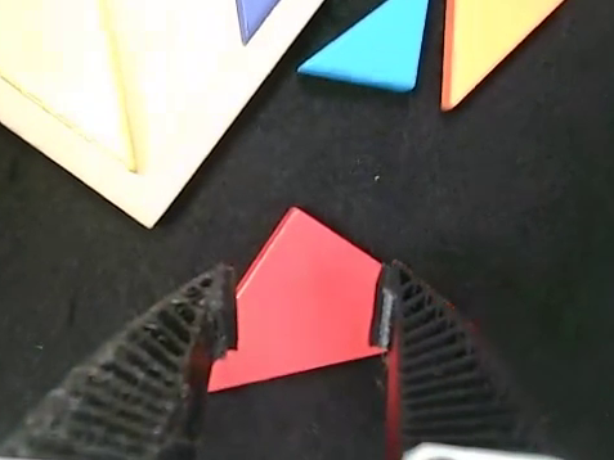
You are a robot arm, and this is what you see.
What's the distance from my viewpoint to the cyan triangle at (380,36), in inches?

About 6.6 in.

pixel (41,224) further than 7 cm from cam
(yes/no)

Yes.

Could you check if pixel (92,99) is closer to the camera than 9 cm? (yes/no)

No.

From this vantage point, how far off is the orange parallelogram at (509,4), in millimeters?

About 172 mm.

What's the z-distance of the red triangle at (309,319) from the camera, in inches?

About 7.0 in.

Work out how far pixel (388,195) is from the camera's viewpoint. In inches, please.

About 7.2 in.

